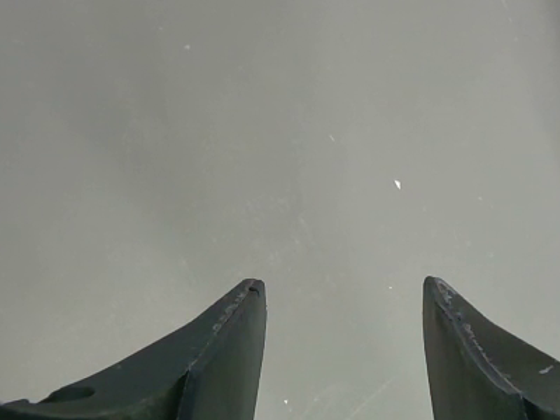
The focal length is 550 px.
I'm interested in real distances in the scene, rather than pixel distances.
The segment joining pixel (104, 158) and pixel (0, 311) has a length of 8.4 centimeters.
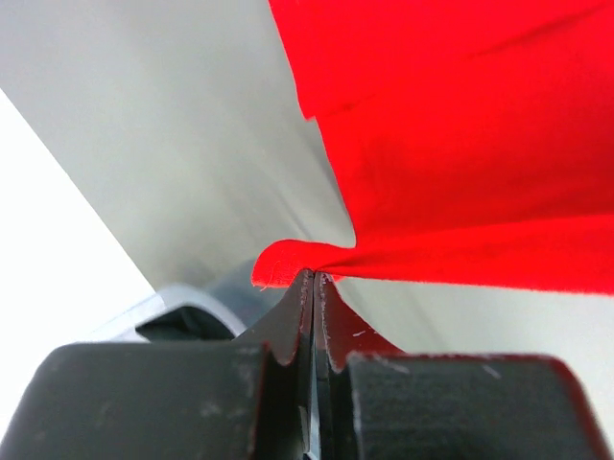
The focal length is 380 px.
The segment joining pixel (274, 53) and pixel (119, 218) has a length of 25.0 centimeters.
